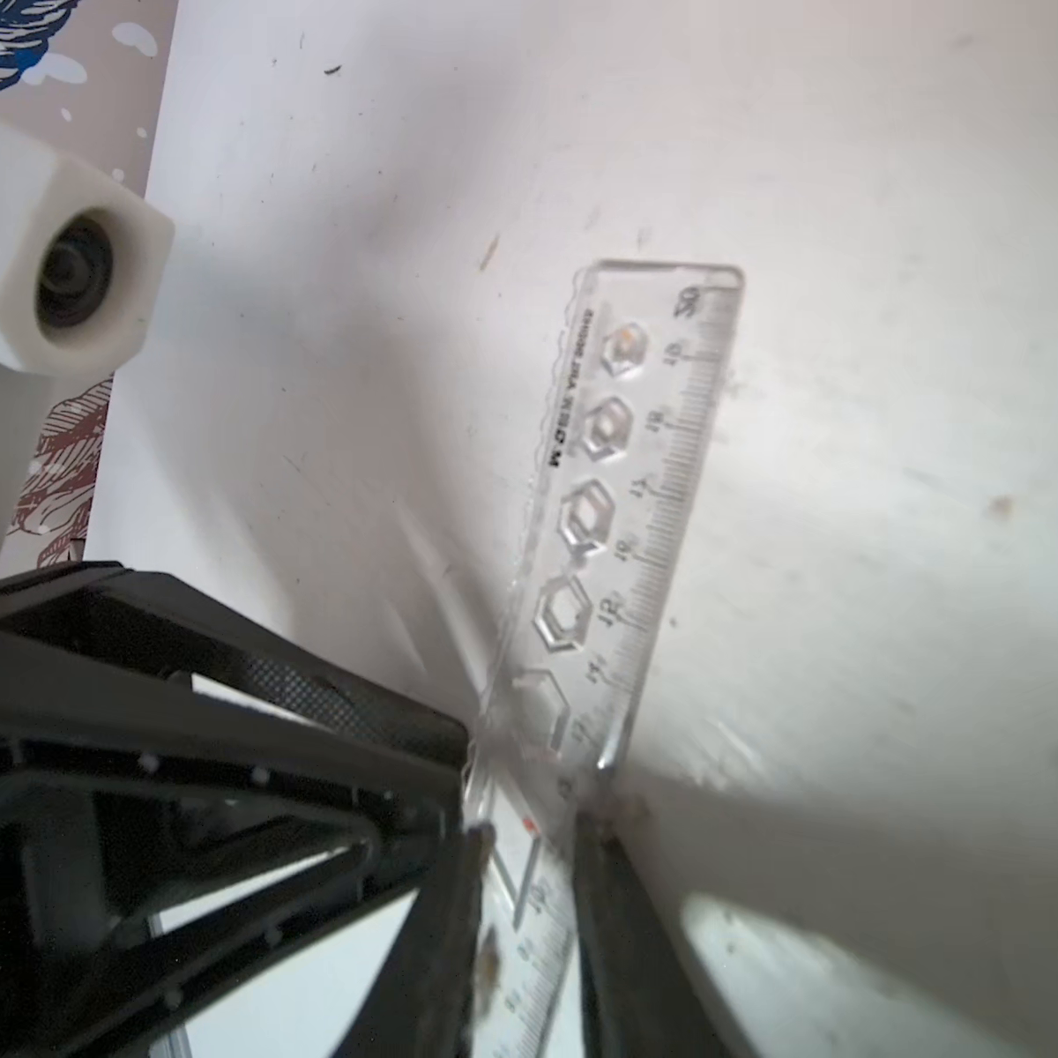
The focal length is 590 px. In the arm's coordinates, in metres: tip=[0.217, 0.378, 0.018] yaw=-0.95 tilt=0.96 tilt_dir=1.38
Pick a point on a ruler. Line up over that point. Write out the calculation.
Ruler: pixel (628, 512)
Spot straight below the gripper: (565, 847)
Gap right in the image ~ 0.018 m
Gap up in the image ~ 0.052 m
Image right, in the arm's axes = (cos(yaw), sin(yaw)) = (cos(-0.95), sin(-0.95)) = (0.582, -0.813)
Image up, in the arm's axes = (-sin(yaw), cos(yaw)) = (0.813, 0.582)
Move = gap right * image right + gap up * image up = 0.018 * (0.582, -0.813) + 0.052 * (0.813, 0.582) = (0.053, 0.016) m
Goal = tip + move = (0.217, 0.378) + (0.053, 0.016) = (0.270, 0.394) m
Distance to move = sqrt(0.053**2 + 0.016**2) = 0.055 m
Lined up already (within 0.02 m)? 0.055 >= 0.02, so no
